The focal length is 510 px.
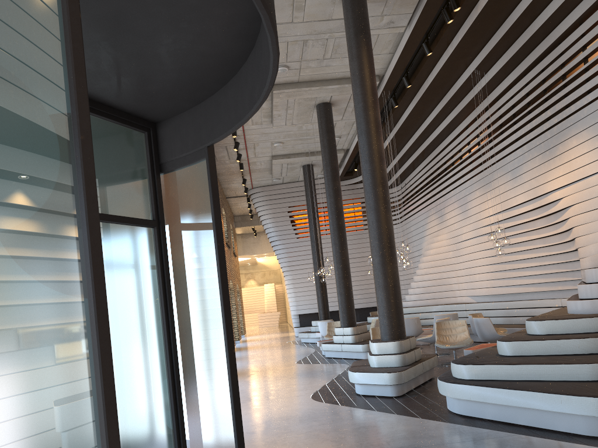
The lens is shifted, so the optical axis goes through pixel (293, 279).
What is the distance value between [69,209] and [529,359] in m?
5.44

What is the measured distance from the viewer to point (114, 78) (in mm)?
2777

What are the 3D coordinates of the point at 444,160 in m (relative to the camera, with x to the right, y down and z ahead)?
(4.23, -3.35, 14.41)

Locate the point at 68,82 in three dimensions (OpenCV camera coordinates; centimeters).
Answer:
(-43, -38, 98)

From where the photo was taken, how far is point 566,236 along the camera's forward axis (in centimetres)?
931

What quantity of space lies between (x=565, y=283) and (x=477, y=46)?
4.88 metres

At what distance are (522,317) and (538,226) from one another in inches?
91.3

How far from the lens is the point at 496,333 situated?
9.43 m

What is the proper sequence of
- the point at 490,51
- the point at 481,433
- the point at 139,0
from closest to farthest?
the point at 139,0, the point at 481,433, the point at 490,51

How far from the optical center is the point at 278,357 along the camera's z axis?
44.5 ft

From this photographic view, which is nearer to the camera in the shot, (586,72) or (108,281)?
(108,281)

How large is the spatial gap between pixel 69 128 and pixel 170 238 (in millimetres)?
2555

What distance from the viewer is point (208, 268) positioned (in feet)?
10.9

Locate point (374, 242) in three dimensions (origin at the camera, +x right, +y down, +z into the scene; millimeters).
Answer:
(1202, -541, 7585)

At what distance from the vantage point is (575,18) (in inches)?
309

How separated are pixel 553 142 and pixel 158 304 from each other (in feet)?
26.5

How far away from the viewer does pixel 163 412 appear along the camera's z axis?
328cm

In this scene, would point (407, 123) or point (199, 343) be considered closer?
point (199, 343)

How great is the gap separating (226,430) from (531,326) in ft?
13.9

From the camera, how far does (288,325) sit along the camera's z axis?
3240 cm

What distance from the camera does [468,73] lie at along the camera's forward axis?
34.2ft

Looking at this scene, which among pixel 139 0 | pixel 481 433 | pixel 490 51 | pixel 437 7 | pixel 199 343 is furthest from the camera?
pixel 490 51

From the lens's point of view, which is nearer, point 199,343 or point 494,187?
point 199,343
